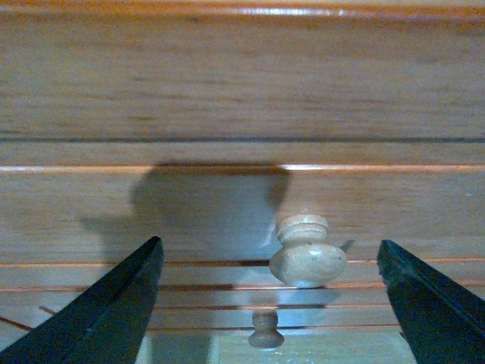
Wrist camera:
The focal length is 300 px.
Prompt: State whether the knob at (307, 262) appears left or right of the gripper.
Response: right

Prompt: Please tell me the depth of the knob at (307, 262) as seen from the camera. Measure in inches.
Response: 3.6

